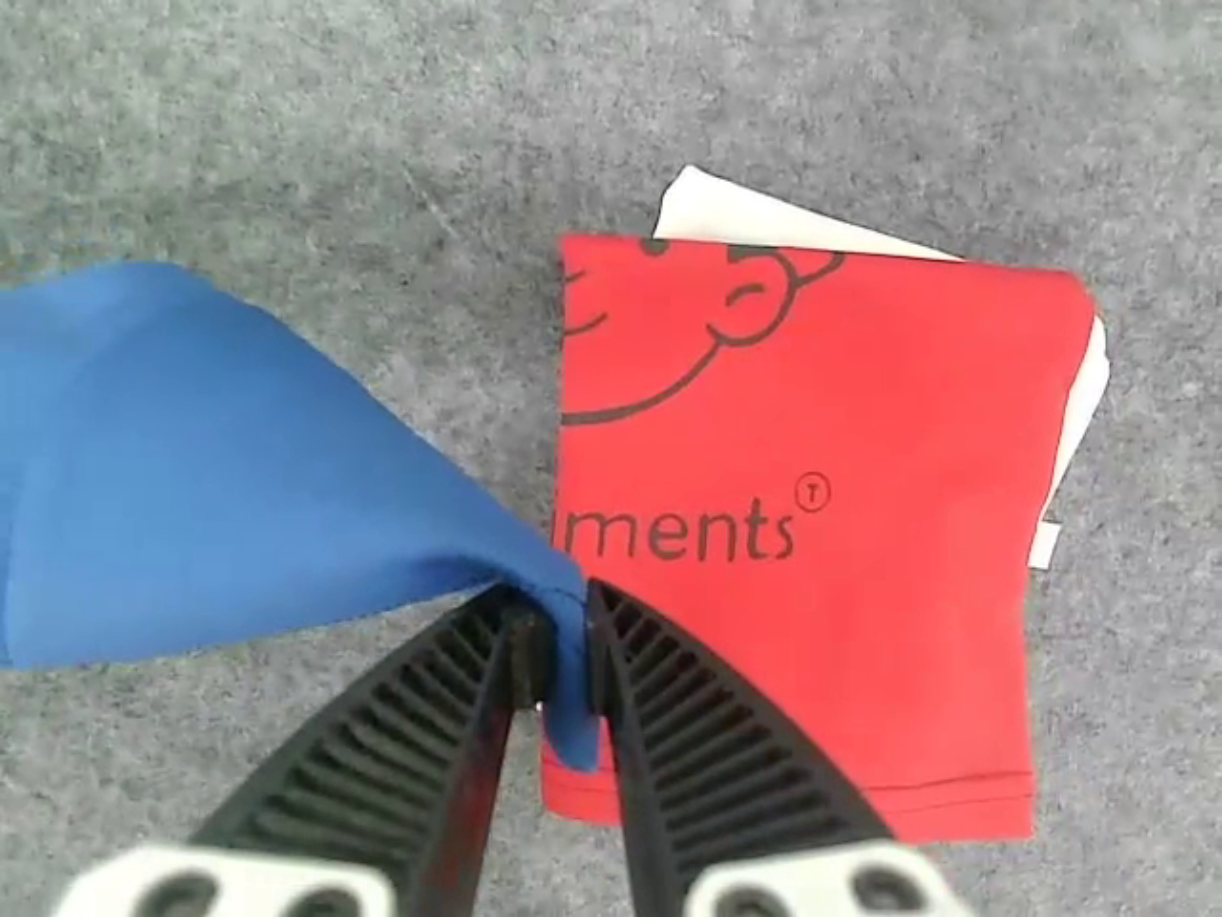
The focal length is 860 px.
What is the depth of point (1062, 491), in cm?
29.5
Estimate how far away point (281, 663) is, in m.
0.26
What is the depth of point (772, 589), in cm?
24.4
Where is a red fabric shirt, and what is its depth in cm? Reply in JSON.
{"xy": [808, 438], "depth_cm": 24.6}
